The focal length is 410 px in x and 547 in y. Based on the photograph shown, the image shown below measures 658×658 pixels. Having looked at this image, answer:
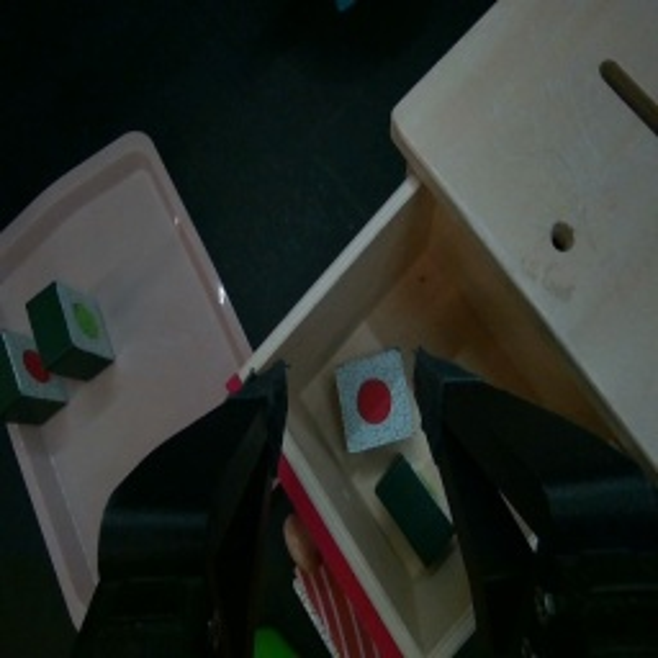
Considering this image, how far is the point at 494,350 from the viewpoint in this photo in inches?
9.41

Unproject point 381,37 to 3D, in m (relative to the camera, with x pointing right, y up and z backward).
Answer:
(0.038, 0.163, -0.301)

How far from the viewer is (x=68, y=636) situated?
0.752 feet

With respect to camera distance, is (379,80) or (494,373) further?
(379,80)

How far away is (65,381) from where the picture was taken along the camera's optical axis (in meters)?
0.26

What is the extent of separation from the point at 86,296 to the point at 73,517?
4.05 inches

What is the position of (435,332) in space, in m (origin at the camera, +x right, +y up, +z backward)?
(0.063, -0.003, -0.245)

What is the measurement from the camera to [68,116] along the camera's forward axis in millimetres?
314

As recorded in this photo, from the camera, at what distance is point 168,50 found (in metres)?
0.32

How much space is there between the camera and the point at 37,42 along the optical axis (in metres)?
0.33

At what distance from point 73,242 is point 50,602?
0.577 ft

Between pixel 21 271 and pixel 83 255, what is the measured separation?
0.05 metres

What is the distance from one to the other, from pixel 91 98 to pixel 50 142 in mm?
40

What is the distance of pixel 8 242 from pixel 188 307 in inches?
5.67

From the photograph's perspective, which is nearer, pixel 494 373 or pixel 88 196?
pixel 494 373

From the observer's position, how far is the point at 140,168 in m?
0.29

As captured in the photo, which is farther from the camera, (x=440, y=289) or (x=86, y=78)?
(x=86, y=78)

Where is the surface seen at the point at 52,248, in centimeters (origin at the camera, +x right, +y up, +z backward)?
(-20.1, 4.3, -28.8)

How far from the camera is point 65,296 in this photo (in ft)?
0.78

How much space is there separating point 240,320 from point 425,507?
140 millimetres

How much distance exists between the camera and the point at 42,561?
0.24 m
